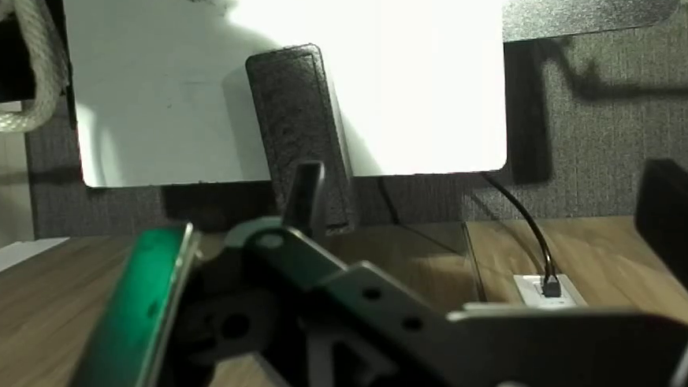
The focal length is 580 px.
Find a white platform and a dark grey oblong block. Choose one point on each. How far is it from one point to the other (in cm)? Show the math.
White platform: pixel (137, 74), depth: about 40.0 cm
Dark grey oblong block: pixel (291, 109), depth: about 36.5 cm
Difference across the image: about 11.5 cm
Depth difference = 40.0 - 36.5 = 3.5 cm
Total distance = sqrt(difference across the image^2 + depth difference^2) = sqrt(11.5^2 + 3.5^2) = 12.0 cm
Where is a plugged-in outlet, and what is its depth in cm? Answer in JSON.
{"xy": [546, 292], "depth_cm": 83.9}
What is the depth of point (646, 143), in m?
1.273
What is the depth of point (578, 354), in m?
0.086
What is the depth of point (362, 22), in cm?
38.3
